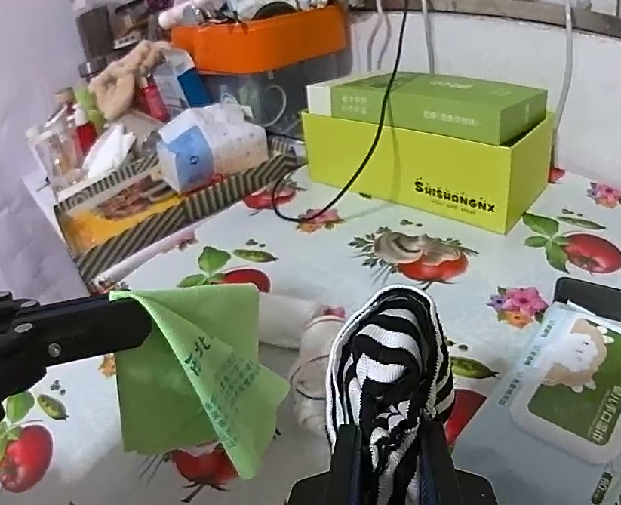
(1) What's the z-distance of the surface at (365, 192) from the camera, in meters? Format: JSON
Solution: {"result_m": 0.549}
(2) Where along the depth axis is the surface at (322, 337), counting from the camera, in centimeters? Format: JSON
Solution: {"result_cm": 29.8}
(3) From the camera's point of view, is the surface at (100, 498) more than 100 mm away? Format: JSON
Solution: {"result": true}
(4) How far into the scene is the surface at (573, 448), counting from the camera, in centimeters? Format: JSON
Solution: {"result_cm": 18.3}
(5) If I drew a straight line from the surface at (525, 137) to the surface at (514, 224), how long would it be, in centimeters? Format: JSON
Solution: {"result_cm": 9.4}
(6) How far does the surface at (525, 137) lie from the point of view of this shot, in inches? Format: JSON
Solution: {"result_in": 16.3}
